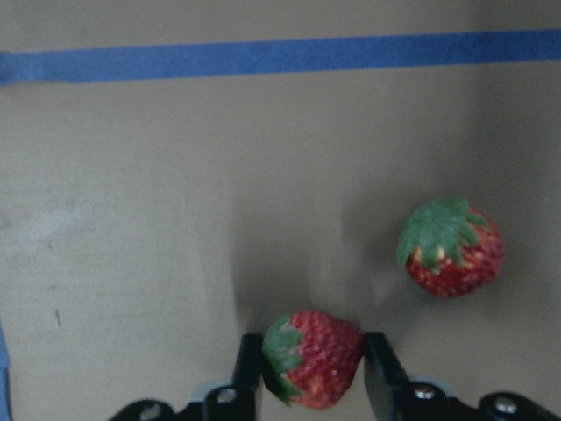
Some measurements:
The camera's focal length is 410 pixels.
In camera coordinates, point column 198, row 319 has a depth of 14.9 cm.
In camera coordinates, point column 477, row 348 has a depth of 16.2 cm.
In camera coordinates, point column 541, row 281 has a depth of 15.7 cm.
In camera coordinates, point column 230, row 334 has a depth of 15.1 cm.
In camera coordinates, point column 396, row 42 has a depth of 13.2 cm.
In camera coordinates, point column 314, row 308 has a depth of 15.2 cm.
The camera sees point column 524, row 360 at a depth of 16.5 cm.
